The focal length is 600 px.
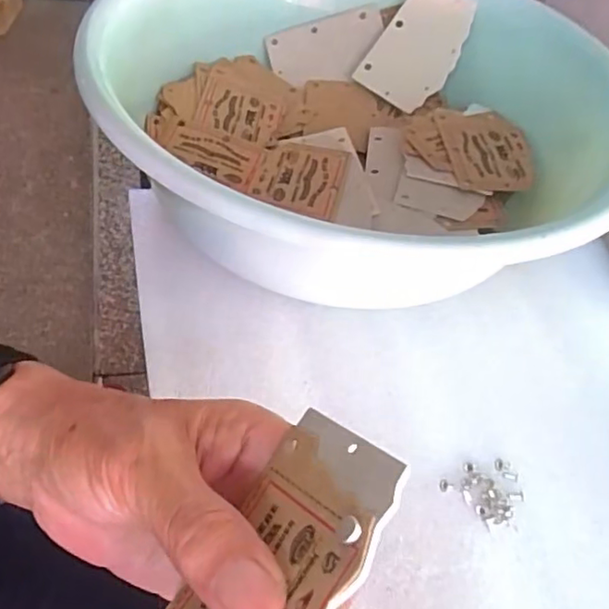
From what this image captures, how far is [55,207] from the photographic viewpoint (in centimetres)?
132.7

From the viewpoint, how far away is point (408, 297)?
0.313m

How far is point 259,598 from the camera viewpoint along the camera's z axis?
0.151 meters

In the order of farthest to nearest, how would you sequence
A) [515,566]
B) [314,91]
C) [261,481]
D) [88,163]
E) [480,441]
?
[88,163]
[314,91]
[480,441]
[515,566]
[261,481]

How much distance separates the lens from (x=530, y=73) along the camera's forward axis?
1.321ft

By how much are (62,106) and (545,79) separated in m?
1.449

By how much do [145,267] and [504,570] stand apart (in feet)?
0.758

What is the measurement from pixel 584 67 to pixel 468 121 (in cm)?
7.0

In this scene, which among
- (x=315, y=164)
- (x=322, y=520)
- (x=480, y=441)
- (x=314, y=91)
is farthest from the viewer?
(x=314, y=91)

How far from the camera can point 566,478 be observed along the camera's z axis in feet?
1.015

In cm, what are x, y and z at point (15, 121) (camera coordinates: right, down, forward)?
(-75.2, -47.4, 145.7)

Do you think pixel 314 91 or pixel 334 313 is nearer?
pixel 334 313

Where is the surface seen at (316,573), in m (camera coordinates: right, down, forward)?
(0.002, 0.067, 0.152)

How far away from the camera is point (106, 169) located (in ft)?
4.690

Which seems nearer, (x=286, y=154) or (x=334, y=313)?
(x=334, y=313)

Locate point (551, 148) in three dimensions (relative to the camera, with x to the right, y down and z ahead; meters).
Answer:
(0.144, -0.093, 0.373)

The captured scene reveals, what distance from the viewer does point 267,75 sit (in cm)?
43.6

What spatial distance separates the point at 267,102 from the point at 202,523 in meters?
0.317

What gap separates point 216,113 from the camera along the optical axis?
383 millimetres

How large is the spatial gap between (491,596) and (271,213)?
0.623 ft

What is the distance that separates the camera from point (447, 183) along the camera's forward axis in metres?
0.369

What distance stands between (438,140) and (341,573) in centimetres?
30.2

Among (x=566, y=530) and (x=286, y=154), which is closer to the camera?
(x=566, y=530)
